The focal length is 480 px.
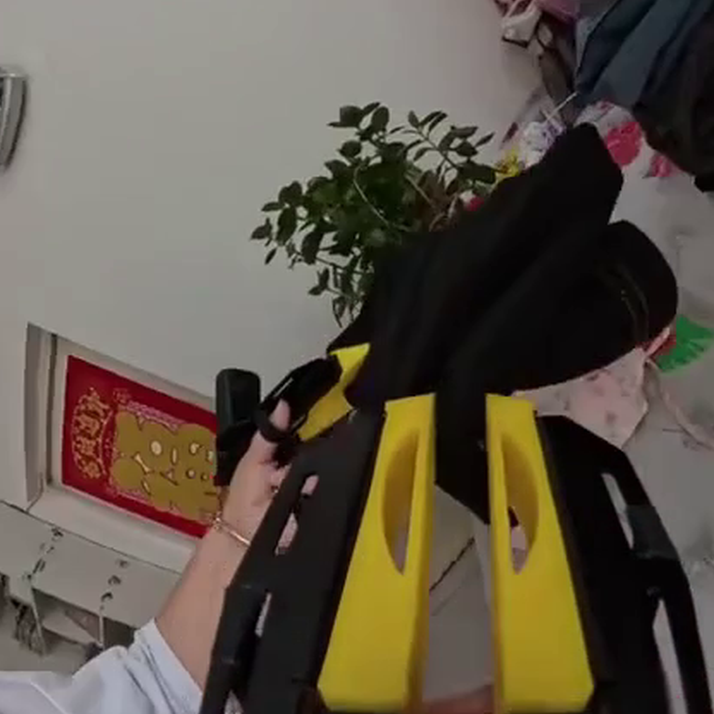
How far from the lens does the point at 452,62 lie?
1.149 m

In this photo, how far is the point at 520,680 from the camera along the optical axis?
5.3 cm

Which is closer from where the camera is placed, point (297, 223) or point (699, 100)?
point (699, 100)

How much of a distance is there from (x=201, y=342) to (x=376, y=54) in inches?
39.25

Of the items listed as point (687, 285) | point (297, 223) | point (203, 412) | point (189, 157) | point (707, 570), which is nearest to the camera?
point (707, 570)

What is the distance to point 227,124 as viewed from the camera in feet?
4.121

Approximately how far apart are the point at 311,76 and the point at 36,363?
1.407m

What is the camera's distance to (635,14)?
0.290 m

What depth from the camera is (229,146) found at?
1.283m

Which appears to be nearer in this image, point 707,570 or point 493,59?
point 707,570

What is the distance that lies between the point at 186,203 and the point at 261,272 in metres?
0.304

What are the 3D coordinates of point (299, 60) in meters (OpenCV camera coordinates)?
(-0.175, -0.790, 1.174)

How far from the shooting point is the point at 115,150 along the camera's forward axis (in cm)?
128.7

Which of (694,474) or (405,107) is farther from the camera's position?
(405,107)

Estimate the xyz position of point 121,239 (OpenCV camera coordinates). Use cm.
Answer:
(-73.3, -36.9, 140.1)

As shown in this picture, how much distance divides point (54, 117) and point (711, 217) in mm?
1644

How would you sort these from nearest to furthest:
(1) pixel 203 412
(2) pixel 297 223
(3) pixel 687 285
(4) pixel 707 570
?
(4) pixel 707 570
(3) pixel 687 285
(2) pixel 297 223
(1) pixel 203 412

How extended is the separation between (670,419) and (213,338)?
1380 mm

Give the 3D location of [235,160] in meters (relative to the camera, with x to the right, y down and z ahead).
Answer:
(-0.349, -0.552, 1.299)

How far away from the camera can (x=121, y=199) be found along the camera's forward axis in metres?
1.350

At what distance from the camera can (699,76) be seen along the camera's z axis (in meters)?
0.276

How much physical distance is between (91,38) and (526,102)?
1.238 meters

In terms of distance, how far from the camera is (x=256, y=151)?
50.67 inches
